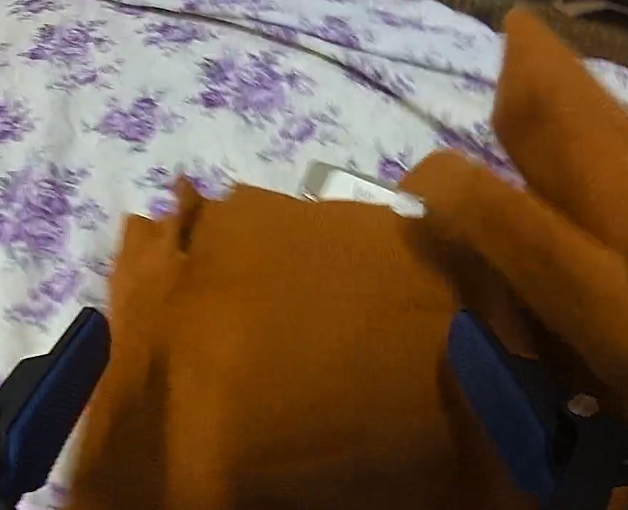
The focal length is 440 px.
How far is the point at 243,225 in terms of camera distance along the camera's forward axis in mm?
180

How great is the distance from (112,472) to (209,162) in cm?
16.7

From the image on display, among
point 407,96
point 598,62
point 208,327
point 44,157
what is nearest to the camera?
point 208,327

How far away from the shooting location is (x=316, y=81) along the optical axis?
10.69 inches

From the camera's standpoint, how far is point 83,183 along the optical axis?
213mm

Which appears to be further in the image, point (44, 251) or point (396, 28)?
point (396, 28)

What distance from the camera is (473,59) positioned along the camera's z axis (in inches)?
10.77

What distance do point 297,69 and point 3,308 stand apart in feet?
0.750

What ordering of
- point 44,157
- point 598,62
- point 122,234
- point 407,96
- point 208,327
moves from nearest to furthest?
point 208,327 → point 122,234 → point 44,157 → point 407,96 → point 598,62

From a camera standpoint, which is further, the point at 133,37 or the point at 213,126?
the point at 133,37

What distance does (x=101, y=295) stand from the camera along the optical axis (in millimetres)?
176

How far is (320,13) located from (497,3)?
24.2cm

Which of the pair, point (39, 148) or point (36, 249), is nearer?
point (36, 249)

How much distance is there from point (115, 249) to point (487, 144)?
0.709 feet

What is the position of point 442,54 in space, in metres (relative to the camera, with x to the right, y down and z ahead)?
(0.091, -0.135, 0.274)

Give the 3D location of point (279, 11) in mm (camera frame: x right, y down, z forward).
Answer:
(-24, -181, 294)

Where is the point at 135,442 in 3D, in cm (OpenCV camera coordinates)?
(-5.7, 6.4, 12.9)

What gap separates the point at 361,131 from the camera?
0.832ft

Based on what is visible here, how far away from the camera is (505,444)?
0.273 feet

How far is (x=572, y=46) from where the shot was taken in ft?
1.351

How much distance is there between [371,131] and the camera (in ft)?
0.833

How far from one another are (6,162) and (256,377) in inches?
7.63
